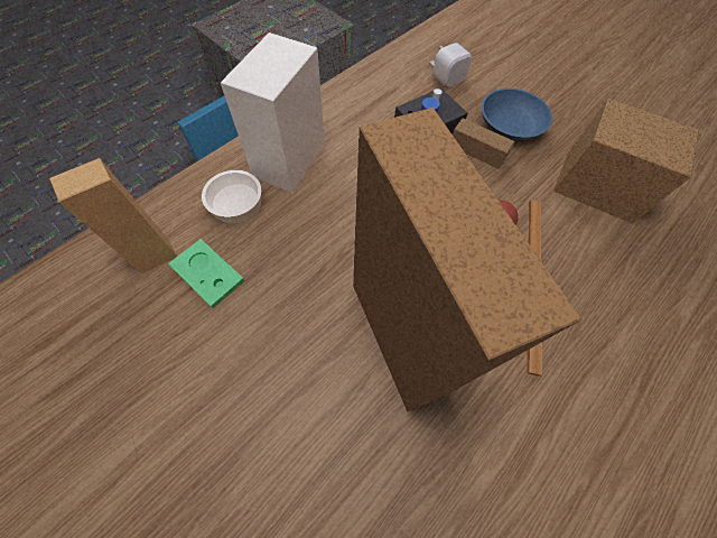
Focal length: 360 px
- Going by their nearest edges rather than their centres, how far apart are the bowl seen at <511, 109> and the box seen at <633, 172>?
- ~1.5 inches.
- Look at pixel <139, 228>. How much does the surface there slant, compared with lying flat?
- ~90 degrees.
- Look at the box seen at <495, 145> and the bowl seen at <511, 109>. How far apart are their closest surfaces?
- ~0.5 inches.
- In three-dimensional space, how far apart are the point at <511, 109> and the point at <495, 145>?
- ~4.2 inches.
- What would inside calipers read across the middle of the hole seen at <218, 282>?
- ~0.4 inches.
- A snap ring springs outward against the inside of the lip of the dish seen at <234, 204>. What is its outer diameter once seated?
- ~2.3 inches.
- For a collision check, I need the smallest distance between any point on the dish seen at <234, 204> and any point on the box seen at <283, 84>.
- ~0.3 inches.
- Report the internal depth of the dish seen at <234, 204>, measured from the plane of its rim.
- ~0.6 inches.
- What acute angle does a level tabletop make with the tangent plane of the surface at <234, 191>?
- ~1 degree.
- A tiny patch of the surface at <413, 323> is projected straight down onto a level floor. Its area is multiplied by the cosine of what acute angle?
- ~90 degrees.
